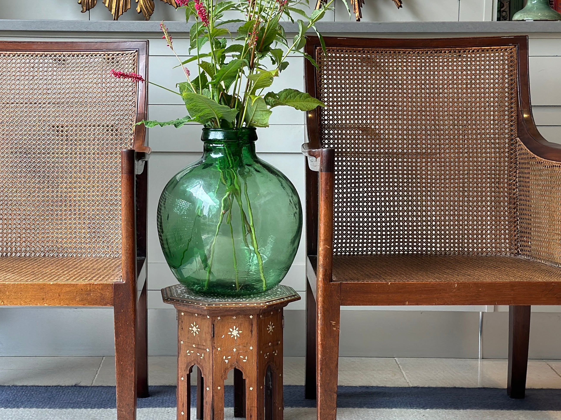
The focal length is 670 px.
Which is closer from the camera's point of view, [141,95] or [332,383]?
[332,383]

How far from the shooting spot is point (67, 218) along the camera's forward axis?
5.22ft

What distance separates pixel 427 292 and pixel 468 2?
1169 millimetres

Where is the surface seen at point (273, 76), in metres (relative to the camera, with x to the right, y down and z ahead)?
(-0.01, -0.27, 1.33)

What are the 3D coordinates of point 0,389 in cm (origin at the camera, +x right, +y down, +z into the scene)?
(-73, 47, 174)

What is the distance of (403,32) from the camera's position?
6.27 feet

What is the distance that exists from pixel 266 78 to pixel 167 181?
2.33ft

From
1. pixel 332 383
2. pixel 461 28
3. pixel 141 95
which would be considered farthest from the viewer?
pixel 461 28

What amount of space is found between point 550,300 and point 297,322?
0.91 meters

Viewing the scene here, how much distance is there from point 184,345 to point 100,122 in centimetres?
59

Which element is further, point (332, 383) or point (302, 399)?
point (302, 399)

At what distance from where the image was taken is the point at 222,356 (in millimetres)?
1392

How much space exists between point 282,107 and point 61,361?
100cm

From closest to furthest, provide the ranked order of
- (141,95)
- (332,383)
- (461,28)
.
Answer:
(332,383)
(141,95)
(461,28)

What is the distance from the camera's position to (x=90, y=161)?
1.61m

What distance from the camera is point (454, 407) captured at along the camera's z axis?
5.71ft

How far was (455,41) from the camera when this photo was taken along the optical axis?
1.69 meters

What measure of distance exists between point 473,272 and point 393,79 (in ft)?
1.80

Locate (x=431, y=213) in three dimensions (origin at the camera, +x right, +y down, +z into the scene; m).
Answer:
(0.37, 0.01, 1.68)

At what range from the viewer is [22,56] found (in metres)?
1.61

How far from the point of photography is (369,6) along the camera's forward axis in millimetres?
2081

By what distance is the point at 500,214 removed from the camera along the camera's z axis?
1.68m

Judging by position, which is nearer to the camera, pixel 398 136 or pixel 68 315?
pixel 398 136
